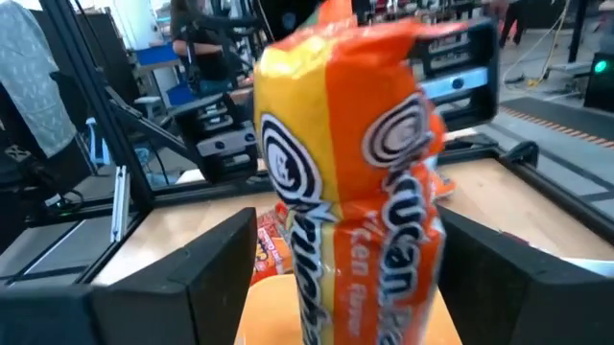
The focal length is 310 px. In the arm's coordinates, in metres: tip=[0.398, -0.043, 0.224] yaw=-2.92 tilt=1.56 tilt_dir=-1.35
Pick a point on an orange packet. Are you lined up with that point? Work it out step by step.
Orange packet: at (360, 182)
Going straight down, the gripper lands: below the picture
Gap right in the picture ~ 0.007 m
Gap up in the picture ~ -0.030 m (measured parallel to the ground, though from here the point appears above the landing spot)
Picture right, in the arm's axes = (cos(yaw), sin(yaw)) = (cos(-2.92), sin(-2.92)) = (-0.976, -0.220)
Picture up, in the arm's axes = (-sin(yaw), cos(yaw)) = (0.220, -0.976)
Move = gap right * picture right + gap up * picture up = 0.007 * (-0.976, -0.220) + (-0.030) * (0.220, -0.976) = (-0.013, 0.028) m
New position = tip + move = (0.398, -0.043) + (-0.013, 0.028) = (0.385, -0.015) m
Distance to move = sqrt((-0.013)**2 + 0.028**2) = 0.031 m
Lined up (within 0.02 m)? 0.031 >= 0.02, so no
